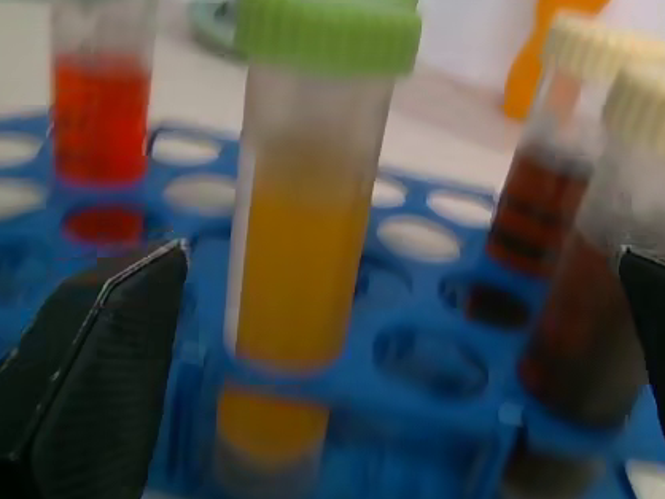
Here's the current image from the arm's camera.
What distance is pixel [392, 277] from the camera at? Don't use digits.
eighteen centimetres

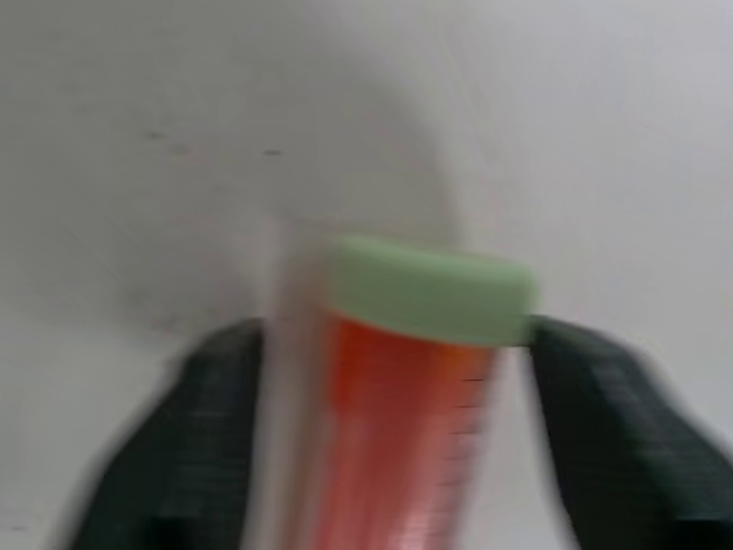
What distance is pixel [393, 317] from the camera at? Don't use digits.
ten centimetres

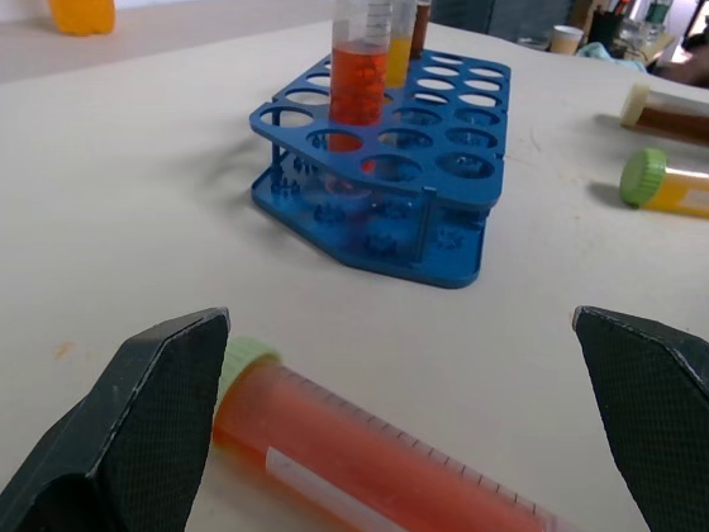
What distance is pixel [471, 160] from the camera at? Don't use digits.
twenty-five centimetres

